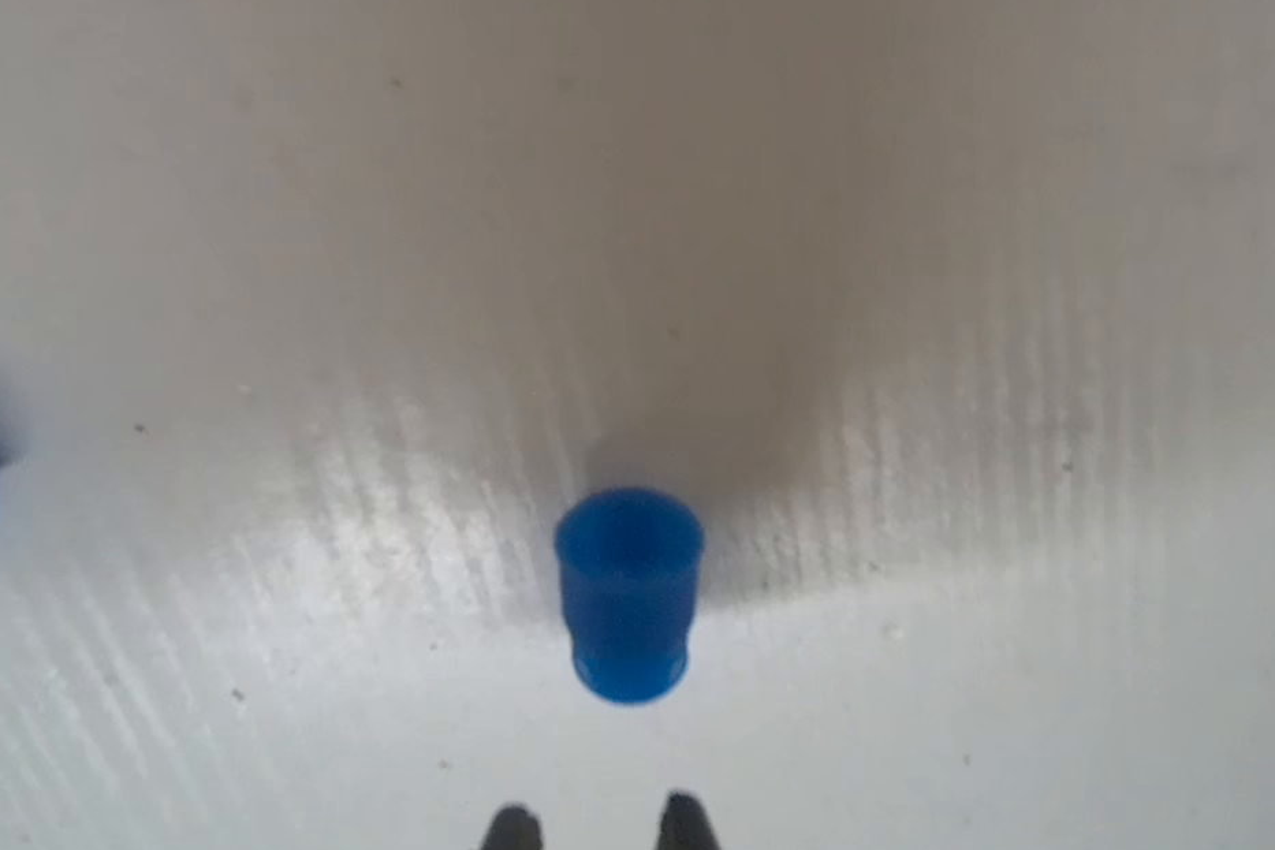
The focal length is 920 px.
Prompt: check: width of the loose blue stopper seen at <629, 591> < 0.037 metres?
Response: yes

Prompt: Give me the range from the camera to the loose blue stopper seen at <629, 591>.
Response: 10.8 centimetres

